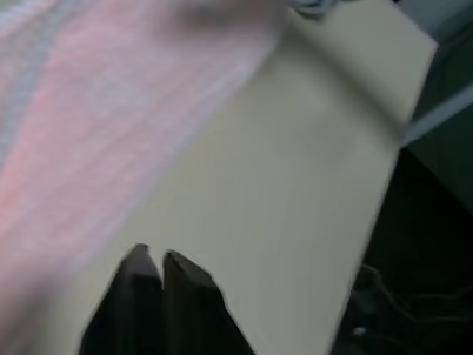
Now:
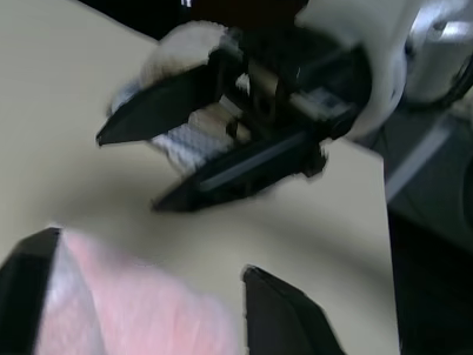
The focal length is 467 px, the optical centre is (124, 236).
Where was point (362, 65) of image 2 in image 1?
out of view
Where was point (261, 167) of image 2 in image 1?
out of view
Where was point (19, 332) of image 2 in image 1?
on the gripper
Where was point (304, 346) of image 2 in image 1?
on the gripper
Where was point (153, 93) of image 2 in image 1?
out of view
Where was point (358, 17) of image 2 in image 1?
out of view
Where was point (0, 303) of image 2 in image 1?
on the gripper
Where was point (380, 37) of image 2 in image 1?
out of view
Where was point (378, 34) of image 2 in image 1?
out of view
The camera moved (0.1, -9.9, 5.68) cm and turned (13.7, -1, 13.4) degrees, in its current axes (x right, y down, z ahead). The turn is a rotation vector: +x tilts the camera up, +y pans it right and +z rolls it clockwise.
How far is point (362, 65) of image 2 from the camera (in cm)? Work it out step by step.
In image 1: out of view, so can't triangulate
Depth by eye ≈ 20.8 cm
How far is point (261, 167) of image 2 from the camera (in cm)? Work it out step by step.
In image 1: out of view, so can't triangulate
Depth by eye ≈ 19.0 cm
